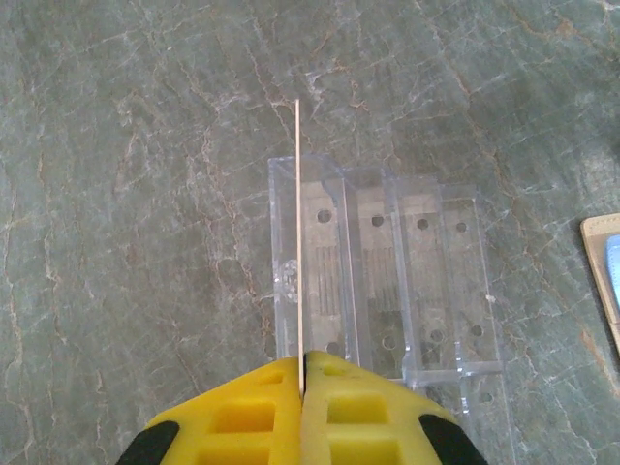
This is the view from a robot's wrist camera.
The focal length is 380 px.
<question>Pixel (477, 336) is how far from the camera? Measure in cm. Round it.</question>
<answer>approx. 22 centimeters</answer>
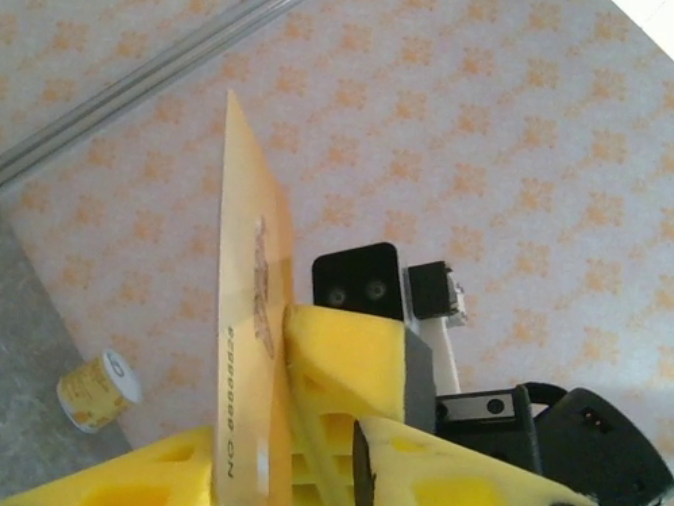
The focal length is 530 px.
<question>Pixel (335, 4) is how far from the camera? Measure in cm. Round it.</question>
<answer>approx. 84 centimeters</answer>
